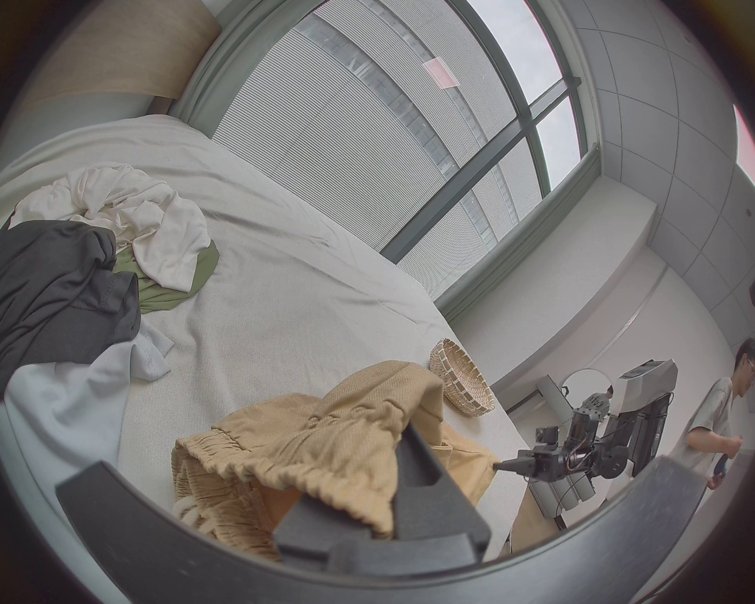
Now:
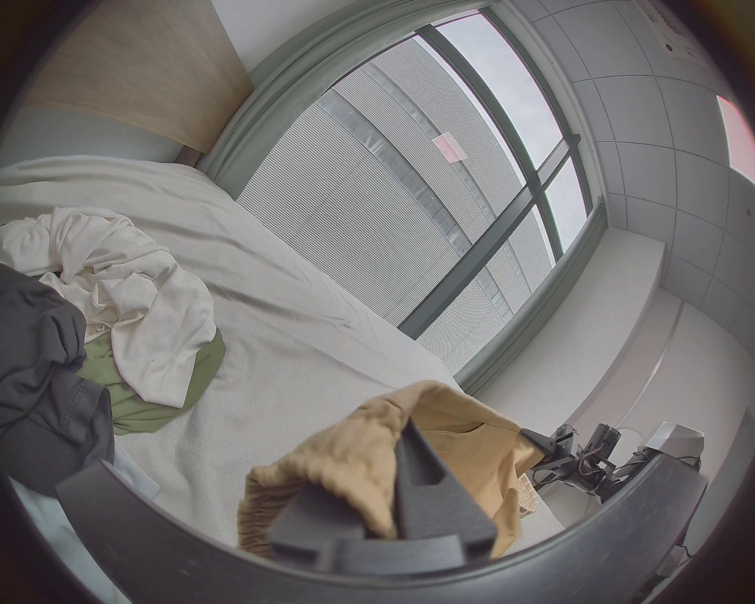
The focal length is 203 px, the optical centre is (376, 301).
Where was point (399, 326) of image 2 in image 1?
[381, 251]
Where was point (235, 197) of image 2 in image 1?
[210, 135]
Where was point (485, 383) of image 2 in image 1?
[462, 310]
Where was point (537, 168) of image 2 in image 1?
[529, 102]
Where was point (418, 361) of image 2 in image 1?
[397, 280]
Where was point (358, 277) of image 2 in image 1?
[339, 203]
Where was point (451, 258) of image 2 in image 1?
[434, 184]
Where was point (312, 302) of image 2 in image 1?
[292, 223]
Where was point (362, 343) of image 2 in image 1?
[340, 258]
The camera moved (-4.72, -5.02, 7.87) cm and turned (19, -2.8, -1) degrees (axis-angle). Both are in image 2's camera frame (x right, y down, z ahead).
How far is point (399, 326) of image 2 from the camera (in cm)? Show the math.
Same point in image 1: (381, 251)
Lens distortion: small
Without the rotation = (381, 251) rotated by (-19, 2.8, 1) degrees = (391, 319)
Shift in x = 391 - 399 = -8 px, too small to triangulate
Depth by eye ≈ 146.1 cm
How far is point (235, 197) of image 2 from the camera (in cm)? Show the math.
Same point in image 1: (210, 135)
Lens distortion: too large to triangulate
Depth by eye ≈ 79.1 cm
